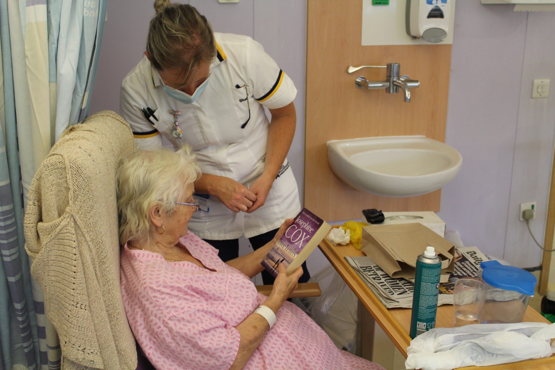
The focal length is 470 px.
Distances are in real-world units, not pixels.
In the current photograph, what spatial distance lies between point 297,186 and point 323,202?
0.19 meters

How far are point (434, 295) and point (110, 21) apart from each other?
71.1 inches

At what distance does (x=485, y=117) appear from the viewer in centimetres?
261

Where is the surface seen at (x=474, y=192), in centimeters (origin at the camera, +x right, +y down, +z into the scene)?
(116, 4, 275)

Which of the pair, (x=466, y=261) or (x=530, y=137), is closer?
(x=466, y=261)

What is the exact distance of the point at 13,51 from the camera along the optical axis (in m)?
1.08

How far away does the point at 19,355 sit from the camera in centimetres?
128

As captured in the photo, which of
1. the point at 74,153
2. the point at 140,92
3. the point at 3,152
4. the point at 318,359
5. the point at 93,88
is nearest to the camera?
the point at 74,153

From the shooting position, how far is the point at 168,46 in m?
1.26

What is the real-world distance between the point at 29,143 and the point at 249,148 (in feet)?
2.72

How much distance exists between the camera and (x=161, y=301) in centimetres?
111

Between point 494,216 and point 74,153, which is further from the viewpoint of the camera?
point 494,216

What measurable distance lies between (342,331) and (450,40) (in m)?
1.57

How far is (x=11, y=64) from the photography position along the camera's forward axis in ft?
3.60

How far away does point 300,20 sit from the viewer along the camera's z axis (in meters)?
2.23

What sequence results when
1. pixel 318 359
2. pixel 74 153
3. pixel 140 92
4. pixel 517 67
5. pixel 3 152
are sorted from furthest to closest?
1. pixel 517 67
2. pixel 140 92
3. pixel 318 359
4. pixel 3 152
5. pixel 74 153

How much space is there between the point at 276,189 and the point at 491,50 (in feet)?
4.94

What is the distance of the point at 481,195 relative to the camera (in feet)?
9.06

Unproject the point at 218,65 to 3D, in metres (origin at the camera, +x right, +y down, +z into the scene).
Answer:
(-0.20, -0.41, 1.58)

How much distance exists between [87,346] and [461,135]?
2264mm

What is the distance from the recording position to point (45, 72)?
111cm

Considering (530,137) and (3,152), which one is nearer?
(3,152)

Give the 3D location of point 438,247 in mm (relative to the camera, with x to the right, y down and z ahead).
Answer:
(455, 176, 1317)
